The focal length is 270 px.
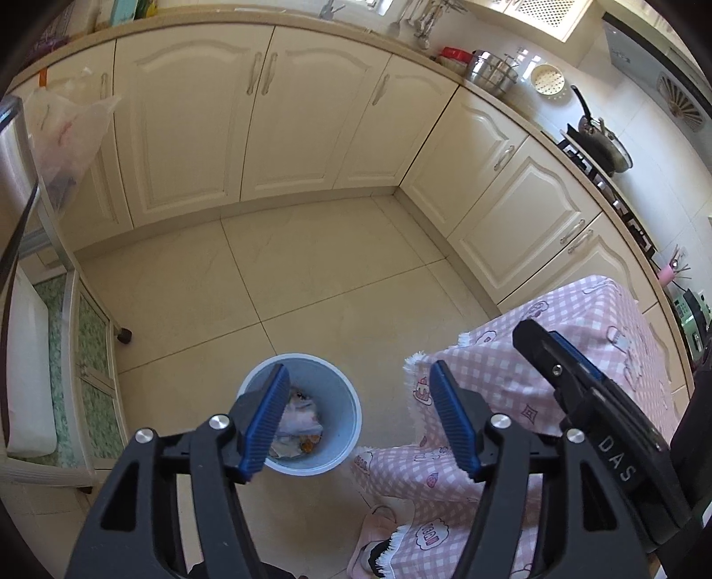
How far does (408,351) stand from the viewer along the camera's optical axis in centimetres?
95.5

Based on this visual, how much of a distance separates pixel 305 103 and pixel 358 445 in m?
1.07

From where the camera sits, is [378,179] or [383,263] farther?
[378,179]

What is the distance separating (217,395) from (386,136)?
3.761 feet

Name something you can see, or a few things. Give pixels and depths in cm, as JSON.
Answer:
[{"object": "pink checked tablecloth", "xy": [511, 388], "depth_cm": 30.7}]

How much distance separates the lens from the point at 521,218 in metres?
0.94

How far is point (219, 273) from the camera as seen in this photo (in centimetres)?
84.2

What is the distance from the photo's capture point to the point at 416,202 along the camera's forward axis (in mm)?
1357

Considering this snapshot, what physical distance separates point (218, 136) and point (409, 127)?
0.80 m

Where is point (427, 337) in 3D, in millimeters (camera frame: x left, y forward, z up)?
(-265, 1019, -154)

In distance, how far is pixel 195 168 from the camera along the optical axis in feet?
2.29

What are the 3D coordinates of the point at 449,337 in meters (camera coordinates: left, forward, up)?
(-0.367, 1.056, -0.163)

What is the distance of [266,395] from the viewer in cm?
9.2

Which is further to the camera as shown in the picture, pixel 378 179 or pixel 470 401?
pixel 378 179

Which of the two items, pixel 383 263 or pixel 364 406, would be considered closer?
pixel 364 406

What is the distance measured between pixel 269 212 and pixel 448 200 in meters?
0.82

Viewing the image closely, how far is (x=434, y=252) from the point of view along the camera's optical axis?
1.31 meters

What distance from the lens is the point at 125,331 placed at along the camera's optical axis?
0.57 m
